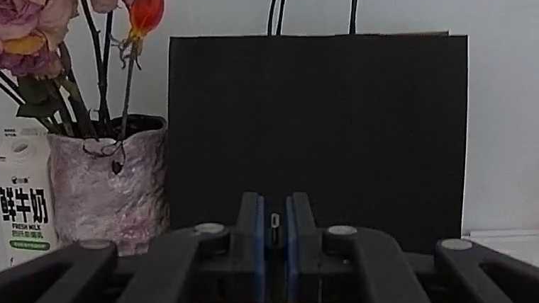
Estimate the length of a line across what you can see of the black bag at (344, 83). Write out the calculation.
Physical size ≈ 23.9 cm
Edges: (168, 78), (467, 88)
Size in the image = √((467 - 168)² + (88 - 78)²) = 299 px
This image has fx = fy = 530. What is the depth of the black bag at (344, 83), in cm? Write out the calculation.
Distance from the camera = focal length × physical size / size in the image = 530 × 23.9 / 299 = 42.4 cm
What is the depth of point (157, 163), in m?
0.47
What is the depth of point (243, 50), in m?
0.43
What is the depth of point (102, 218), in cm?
44.4
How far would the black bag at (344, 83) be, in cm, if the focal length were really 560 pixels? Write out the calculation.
Distance from the camera = focal length × physical size / size in the image = 560 × 23.9 / 299 = 44.8 cm
